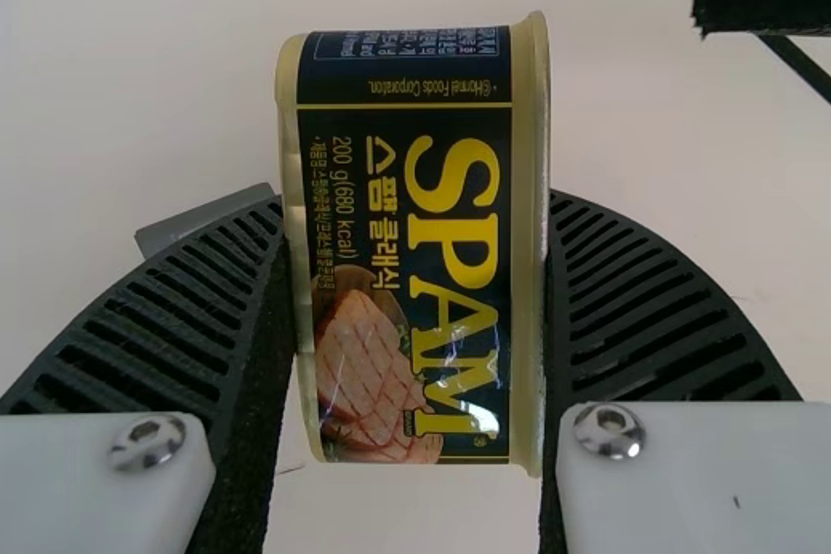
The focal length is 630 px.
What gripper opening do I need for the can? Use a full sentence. The breadth of the can is about 4.5 cm.
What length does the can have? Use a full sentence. Measured end to end, the can is approximately 8.1 cm.
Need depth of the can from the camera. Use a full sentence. In this image, the depth of the can is roughly 11.1 cm.
